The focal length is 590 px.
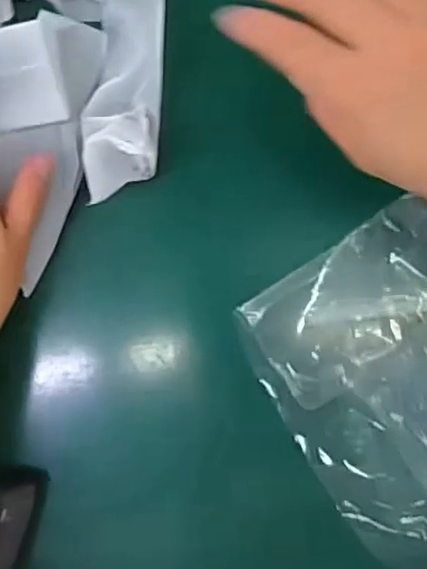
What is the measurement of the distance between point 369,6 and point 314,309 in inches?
6.71

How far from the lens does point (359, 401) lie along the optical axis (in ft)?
1.185

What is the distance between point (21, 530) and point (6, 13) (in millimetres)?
295

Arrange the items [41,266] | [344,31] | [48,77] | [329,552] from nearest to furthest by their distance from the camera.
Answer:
1. [344,31]
2. [48,77]
3. [41,266]
4. [329,552]

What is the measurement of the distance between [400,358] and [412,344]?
0.011m

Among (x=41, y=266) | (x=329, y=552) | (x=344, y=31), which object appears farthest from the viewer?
(x=329, y=552)

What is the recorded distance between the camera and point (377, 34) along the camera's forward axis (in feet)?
0.784

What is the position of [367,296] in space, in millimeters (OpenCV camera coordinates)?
(89, 6, 355)

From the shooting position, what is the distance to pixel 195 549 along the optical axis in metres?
0.414

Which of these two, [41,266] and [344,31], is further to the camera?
[41,266]

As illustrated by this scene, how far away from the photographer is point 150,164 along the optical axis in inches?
12.92

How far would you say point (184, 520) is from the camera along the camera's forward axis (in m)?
0.420

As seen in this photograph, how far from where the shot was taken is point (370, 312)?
0.356m

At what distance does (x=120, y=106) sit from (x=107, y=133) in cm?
2.5

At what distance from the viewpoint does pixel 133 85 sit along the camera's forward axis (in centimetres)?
32.0

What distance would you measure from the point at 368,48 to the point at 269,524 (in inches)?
12.26

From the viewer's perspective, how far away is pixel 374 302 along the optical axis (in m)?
0.356

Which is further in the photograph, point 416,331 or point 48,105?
point 416,331

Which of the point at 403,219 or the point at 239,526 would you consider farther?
the point at 239,526

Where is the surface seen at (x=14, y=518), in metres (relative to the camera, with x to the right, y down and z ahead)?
(-0.110, 0.128, 0.328)

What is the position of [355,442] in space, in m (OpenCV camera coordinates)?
(0.081, 0.090, 0.357)

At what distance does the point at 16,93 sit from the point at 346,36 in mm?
163

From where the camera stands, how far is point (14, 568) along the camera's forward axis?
33.4cm
